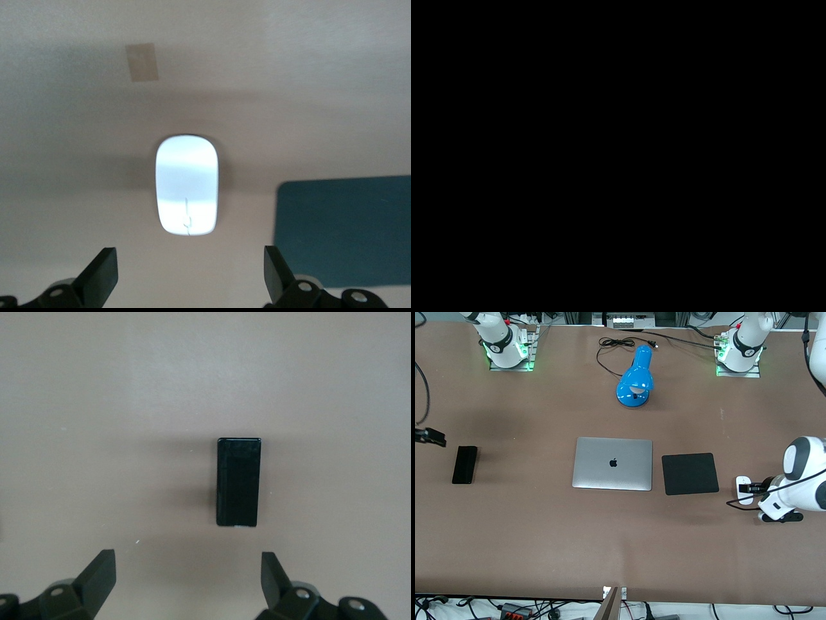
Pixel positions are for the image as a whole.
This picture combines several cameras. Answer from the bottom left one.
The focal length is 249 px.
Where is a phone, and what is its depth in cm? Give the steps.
Pixel: (239, 482)
Edge pixels: (237, 525), (239, 437)
Size in pixels = √((239 − 237)² + (525 − 437)²) = 88 px
True size ≈ 15.3 cm
Distance = focal length × true size / size in pixels = 249 × 15.3 / 88 = 43.3 cm
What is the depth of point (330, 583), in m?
0.476
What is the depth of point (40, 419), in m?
0.406
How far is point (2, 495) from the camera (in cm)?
43.6
